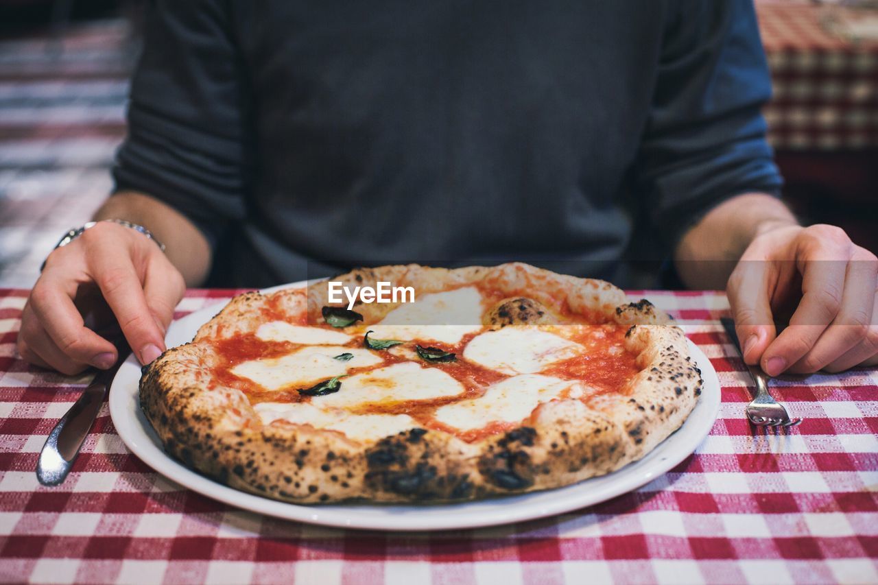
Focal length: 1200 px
(1) what length is the white plate at x=408, y=516
Solution: About 277 mm
(2) The margherita pizza at x=422, y=387 length?
Solution: About 300 mm
(3) Estimate how far from the lens the silver bracelet is.
Solution: About 796 mm
(4) Tell me the distance from the camera to the knife.
Solution: About 660 mm
(5) Would the knife go between two walls 40 mm apart? (yes/no)
Solution: Yes
